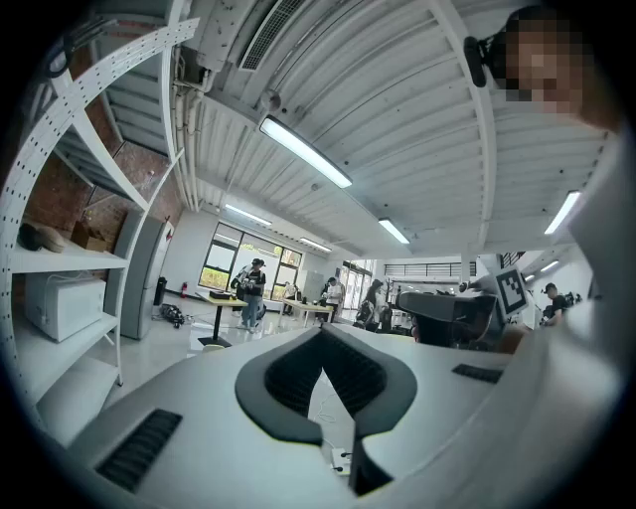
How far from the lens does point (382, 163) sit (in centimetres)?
167.6

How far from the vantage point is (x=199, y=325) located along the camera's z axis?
210.3cm

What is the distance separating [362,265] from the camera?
206.19 inches

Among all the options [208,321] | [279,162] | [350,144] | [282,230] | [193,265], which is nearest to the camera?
[350,144]

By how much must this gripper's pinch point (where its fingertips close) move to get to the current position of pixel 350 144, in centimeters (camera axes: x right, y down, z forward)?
(35.0, -132.4, 141.0)

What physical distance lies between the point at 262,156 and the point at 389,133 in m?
1.728

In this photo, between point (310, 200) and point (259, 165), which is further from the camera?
point (310, 200)

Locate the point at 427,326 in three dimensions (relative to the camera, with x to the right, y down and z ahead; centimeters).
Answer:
(13.7, 9.4, 15.4)

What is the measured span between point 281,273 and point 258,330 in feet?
8.905

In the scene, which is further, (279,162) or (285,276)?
(285,276)

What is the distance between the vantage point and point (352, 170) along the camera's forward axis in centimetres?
191.3

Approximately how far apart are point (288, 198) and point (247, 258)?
9.647 ft

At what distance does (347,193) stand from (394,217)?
4.216 feet

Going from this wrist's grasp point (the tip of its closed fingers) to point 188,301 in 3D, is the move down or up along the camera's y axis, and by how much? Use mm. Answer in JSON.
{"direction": "down", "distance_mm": 1224}

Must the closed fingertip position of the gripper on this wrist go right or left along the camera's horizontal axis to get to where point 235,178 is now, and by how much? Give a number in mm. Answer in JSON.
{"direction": "left", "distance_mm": 1656}

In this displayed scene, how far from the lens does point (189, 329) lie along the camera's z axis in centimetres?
180.7

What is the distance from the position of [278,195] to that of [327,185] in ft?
3.621

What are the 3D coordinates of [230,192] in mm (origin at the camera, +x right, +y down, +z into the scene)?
(-1831, -1233, 2675)

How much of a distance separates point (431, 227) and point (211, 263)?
233.92 inches

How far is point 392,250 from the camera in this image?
4.446 metres

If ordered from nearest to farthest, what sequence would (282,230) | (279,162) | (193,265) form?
(279,162), (193,265), (282,230)

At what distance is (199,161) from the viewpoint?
2.059m

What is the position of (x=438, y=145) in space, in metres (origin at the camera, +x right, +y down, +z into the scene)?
(1.314, -1.185, 1.180)

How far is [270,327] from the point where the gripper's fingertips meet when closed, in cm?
382.9

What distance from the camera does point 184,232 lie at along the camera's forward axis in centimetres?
338.1

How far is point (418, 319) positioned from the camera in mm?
160

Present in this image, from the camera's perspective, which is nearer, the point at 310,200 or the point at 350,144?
the point at 350,144
